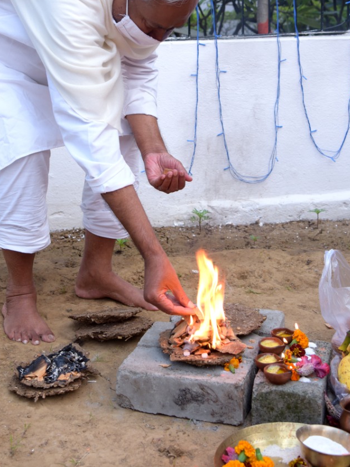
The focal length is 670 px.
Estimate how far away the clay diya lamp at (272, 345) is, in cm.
281.6
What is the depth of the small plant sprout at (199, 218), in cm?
527.7
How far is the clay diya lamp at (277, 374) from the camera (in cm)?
257.4
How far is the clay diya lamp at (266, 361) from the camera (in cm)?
269.9
